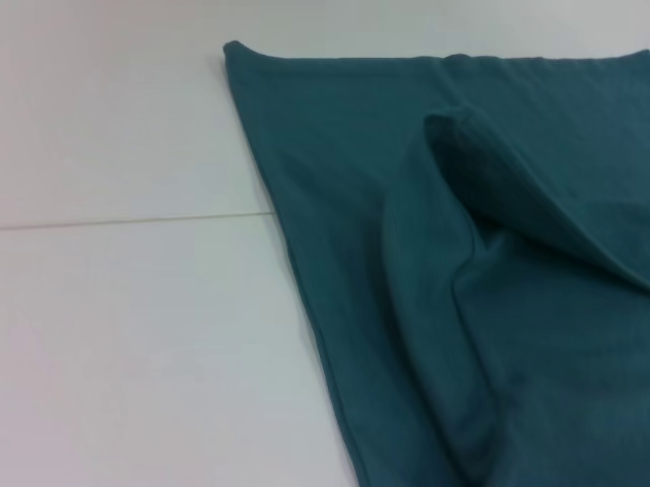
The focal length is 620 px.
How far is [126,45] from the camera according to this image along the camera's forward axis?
1.528ft

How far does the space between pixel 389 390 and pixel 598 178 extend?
238mm

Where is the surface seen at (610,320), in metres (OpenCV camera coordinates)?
(0.141, 0.035, 0.300)

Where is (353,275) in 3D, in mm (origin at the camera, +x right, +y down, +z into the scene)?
(17, 14, 303)

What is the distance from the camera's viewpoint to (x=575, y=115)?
1.534ft

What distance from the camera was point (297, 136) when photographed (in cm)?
39.4

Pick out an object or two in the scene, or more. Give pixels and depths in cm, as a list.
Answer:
- shirt (457, 255): 31.4 cm

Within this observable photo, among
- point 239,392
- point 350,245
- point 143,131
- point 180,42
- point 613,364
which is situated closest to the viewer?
point 239,392

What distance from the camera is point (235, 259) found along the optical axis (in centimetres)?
30.5

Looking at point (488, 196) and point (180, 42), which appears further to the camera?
point (180, 42)

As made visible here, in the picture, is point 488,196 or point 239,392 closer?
point 239,392

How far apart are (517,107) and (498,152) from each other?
0.181 m

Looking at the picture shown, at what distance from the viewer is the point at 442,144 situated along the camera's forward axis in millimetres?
314

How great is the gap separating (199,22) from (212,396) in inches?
14.56

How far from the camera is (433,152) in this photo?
316 millimetres

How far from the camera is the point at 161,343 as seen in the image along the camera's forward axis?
260mm

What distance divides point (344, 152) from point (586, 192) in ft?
0.499

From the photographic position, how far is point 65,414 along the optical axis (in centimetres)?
23.0
